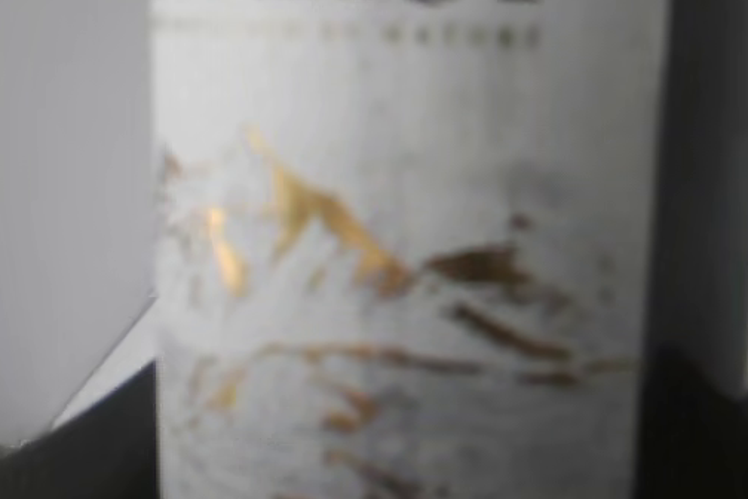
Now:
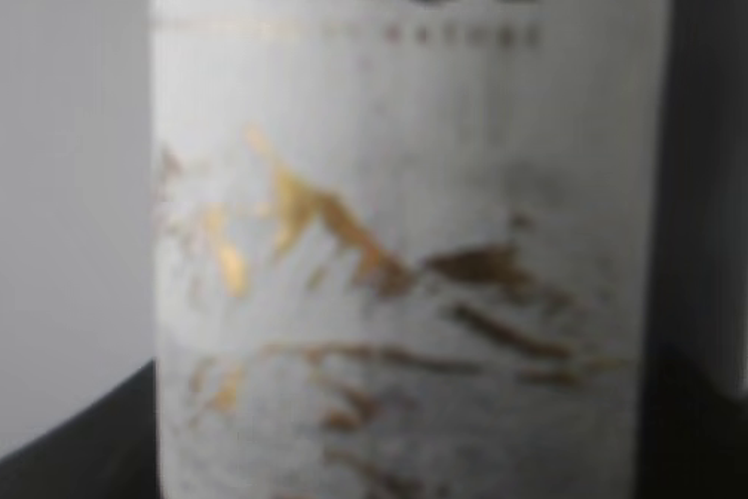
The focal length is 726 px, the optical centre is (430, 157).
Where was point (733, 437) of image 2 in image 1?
on the gripper
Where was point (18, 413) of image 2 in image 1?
out of view
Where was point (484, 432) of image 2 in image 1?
moved
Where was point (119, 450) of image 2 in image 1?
on the gripper
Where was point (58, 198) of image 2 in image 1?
out of view
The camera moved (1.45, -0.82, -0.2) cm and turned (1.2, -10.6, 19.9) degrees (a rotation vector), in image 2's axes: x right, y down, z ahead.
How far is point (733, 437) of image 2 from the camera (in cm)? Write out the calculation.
In image 1: it moves with the camera, so can't triangulate
Depth by eye: about 7.8 cm
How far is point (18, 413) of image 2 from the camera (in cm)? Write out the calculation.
In image 1: out of view, so can't triangulate
Depth by eye: about 50.0 cm
